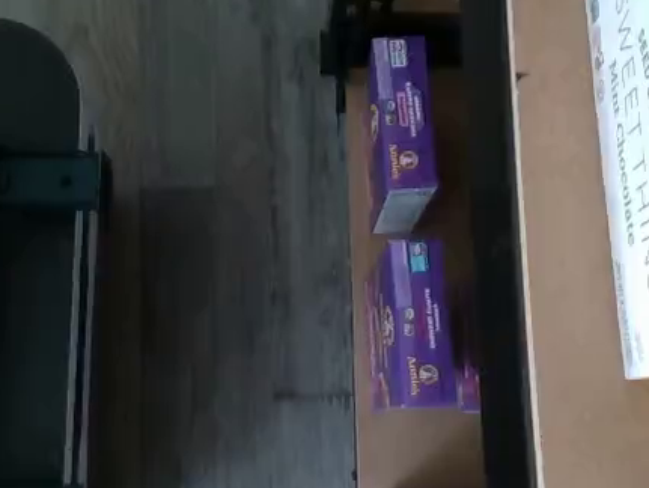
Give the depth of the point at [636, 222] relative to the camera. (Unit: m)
0.273 meters

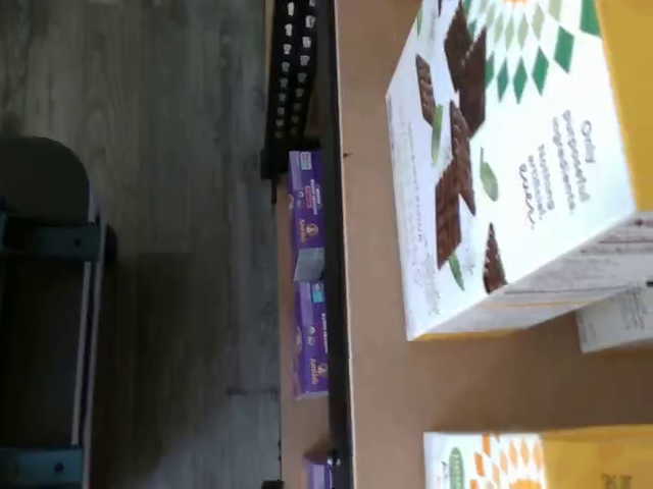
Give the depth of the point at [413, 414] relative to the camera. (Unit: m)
0.304 meters

